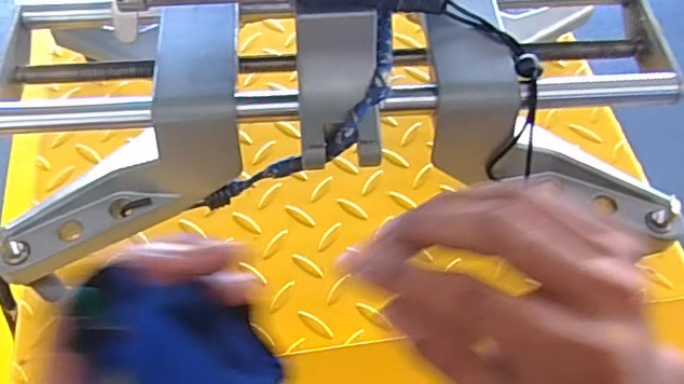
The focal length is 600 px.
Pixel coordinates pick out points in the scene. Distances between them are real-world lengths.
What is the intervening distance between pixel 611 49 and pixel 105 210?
35.5cm

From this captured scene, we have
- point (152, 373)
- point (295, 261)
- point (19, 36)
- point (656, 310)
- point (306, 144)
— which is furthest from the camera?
point (656, 310)

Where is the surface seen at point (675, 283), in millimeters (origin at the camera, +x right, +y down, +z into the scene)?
(243, 66, 447)

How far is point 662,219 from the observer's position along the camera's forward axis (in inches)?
15.14

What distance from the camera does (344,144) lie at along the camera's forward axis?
0.36m

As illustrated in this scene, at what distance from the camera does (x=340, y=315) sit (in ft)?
0.83

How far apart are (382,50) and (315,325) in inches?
7.41

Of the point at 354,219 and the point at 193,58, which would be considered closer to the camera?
the point at 354,219

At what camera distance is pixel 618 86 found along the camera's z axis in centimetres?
40.9

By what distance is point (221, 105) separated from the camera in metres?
0.36

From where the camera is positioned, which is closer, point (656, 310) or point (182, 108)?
point (182, 108)

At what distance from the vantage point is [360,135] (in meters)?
0.35

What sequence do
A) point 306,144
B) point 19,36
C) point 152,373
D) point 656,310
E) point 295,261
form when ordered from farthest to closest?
point 656,310
point 19,36
point 306,144
point 295,261
point 152,373

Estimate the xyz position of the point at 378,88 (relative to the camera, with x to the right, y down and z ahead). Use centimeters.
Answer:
(2.1, -6.1, 35.2)

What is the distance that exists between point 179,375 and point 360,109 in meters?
0.20

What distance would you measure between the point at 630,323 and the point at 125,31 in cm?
32.3

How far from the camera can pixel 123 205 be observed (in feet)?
1.30

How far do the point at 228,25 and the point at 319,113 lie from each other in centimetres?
9.1

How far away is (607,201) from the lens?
40.1 centimetres

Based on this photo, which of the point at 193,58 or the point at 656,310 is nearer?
the point at 193,58

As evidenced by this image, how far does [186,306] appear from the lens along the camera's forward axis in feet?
0.75

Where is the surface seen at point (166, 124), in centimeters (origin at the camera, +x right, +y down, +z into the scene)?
(-10.7, -4.1, 35.9)

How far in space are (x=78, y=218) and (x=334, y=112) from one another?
0.18 meters
